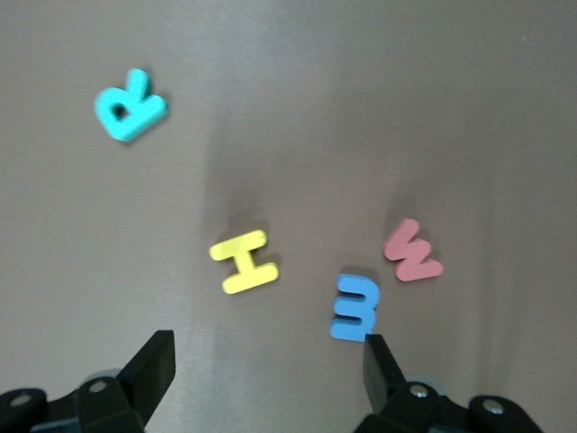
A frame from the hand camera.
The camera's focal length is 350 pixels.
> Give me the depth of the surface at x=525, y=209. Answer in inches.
7.8 in
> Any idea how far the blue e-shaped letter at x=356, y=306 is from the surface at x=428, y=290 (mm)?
44 mm
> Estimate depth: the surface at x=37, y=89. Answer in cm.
19.0 cm
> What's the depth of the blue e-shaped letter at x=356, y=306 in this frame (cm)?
19.8 cm
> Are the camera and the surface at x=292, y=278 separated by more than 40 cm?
No
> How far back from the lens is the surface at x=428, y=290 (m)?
0.203 m
